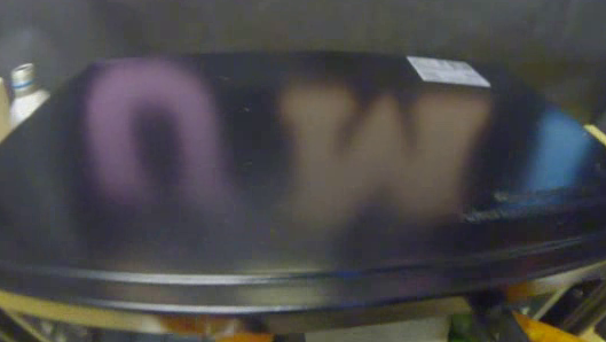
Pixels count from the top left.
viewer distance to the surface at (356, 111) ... 166 mm.
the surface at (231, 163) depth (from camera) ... 130 mm.
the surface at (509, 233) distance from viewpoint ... 100 mm.
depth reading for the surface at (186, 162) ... 131 mm.
